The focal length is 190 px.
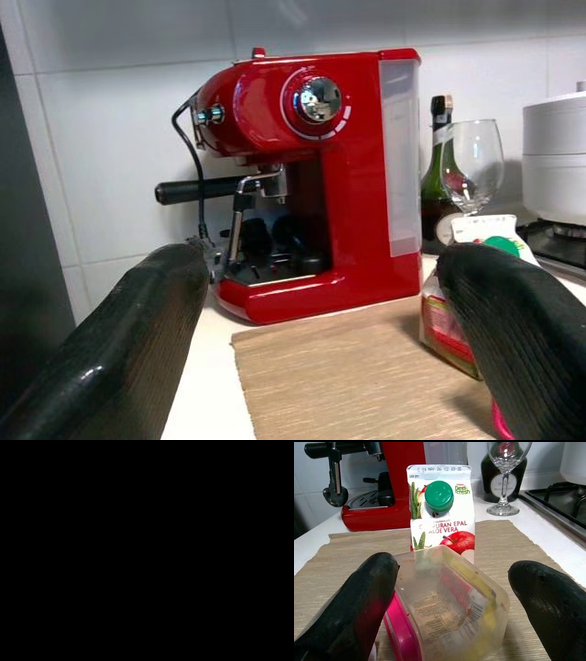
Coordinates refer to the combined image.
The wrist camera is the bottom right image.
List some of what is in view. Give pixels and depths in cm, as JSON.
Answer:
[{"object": "woven mat", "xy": [335, 560], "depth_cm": 26.8}]

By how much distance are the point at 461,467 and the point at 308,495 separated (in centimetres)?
55.0

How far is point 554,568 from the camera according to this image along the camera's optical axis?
213 millimetres

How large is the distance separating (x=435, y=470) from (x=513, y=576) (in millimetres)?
137

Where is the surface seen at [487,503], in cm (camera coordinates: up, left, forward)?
(11.2, -11.5, 44.5)

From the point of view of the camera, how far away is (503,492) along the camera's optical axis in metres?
0.40

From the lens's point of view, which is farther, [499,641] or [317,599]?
[317,599]

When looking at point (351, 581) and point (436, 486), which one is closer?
point (351, 581)

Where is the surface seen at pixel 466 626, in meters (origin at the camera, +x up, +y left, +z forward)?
(-0.047, -0.017, 0.114)

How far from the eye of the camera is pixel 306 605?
19.2 cm

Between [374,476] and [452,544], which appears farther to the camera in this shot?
[374,476]

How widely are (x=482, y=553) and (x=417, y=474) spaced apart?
0.426 ft

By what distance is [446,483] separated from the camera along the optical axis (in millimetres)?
177

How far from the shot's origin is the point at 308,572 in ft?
0.81

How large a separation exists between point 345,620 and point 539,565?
0.262ft

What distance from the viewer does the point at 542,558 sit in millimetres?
228

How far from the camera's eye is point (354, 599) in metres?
0.06

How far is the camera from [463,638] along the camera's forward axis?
0.367 ft
